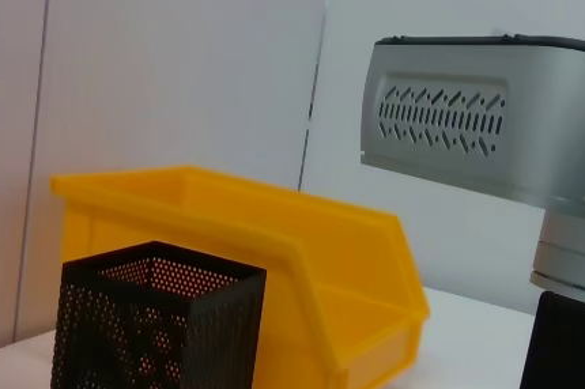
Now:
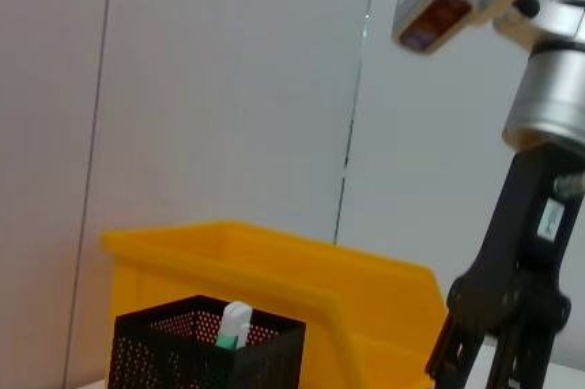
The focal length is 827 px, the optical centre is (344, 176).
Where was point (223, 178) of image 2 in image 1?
[182, 122]
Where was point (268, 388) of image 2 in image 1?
[226, 337]
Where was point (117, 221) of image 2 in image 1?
[68, 164]
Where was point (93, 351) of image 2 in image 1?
[44, 300]
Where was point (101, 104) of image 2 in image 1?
[48, 39]
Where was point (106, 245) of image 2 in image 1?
[56, 189]
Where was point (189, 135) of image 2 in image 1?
[145, 75]
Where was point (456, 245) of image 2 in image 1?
[421, 194]
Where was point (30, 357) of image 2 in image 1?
out of view
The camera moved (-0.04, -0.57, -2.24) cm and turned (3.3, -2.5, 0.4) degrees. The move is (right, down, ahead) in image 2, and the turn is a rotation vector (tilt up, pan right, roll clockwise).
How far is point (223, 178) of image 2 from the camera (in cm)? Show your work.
Match in image 1: (182, 122)
Lens distortion: small
Corrected for the turn = (182, 122) rotated by (-3.3, 2.5, -0.4) degrees = (219, 171)
Parallax in y = 171 - 178 = -7 px, too small to triangulate
Depth: about 74.1 cm
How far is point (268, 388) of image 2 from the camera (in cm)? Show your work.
Match in image 1: (226, 337)
Lens distortion: small
Corrected for the turn = (226, 337) rotated by (-3.3, 2.5, -0.4) degrees = (263, 387)
Parallax in x = 263 - 268 = -5 px, too small to triangulate
Depth: about 41.7 cm
